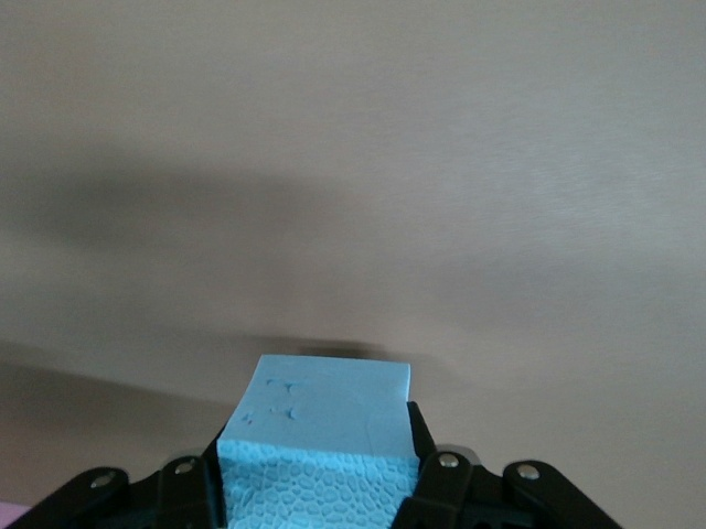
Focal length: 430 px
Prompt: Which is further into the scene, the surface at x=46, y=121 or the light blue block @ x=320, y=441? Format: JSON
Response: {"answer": "surface at x=46, y=121"}

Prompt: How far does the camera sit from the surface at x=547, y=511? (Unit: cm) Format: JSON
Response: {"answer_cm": 9.2}

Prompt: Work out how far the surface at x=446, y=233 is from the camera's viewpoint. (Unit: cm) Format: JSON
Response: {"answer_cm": 18.8}

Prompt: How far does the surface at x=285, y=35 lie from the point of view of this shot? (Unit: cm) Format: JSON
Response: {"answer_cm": 17.1}

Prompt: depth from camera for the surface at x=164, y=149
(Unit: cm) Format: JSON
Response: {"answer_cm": 17.7}

